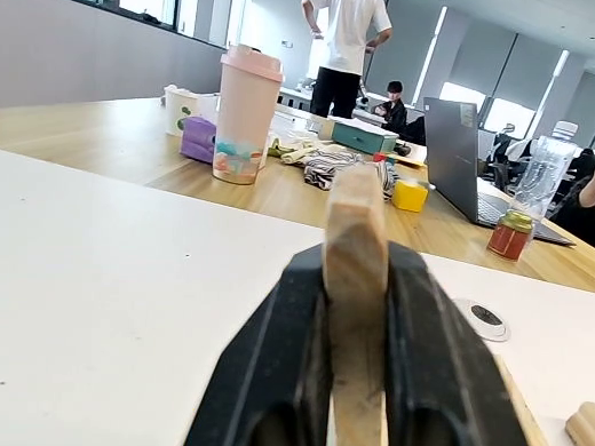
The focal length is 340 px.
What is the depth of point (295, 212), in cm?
45.8
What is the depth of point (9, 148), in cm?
38.1
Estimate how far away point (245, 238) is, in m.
0.329
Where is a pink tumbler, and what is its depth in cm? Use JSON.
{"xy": [250, 111], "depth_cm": 47.0}
